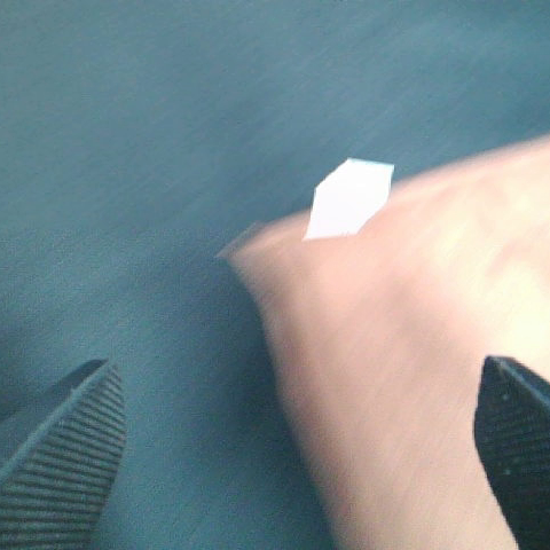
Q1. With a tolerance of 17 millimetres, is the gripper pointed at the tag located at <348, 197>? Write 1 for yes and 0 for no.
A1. 0

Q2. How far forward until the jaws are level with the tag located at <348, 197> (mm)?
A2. ~215 millimetres

